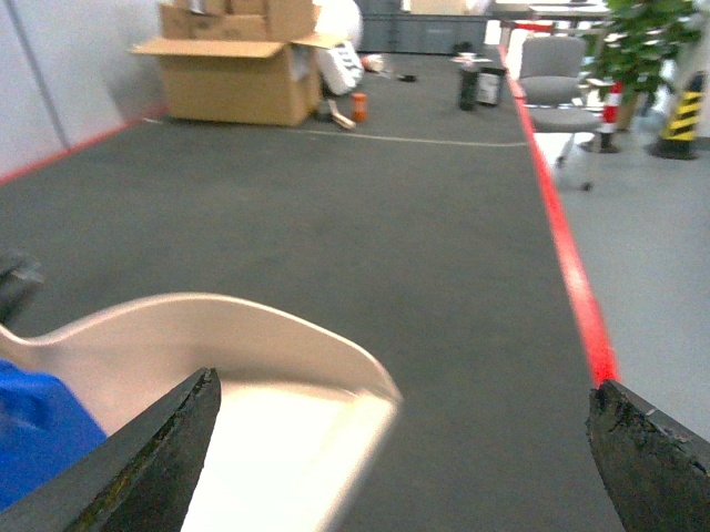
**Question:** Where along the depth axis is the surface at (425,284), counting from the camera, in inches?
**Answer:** It's 29 in away.

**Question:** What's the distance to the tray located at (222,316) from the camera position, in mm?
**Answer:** Approximately 265 mm.

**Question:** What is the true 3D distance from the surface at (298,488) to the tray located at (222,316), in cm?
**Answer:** approx 11 cm

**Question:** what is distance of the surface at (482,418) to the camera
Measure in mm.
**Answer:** It's about 506 mm away.

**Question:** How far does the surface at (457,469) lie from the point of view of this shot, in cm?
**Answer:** Its depth is about 45 cm.

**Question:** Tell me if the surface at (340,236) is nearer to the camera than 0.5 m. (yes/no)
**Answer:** no

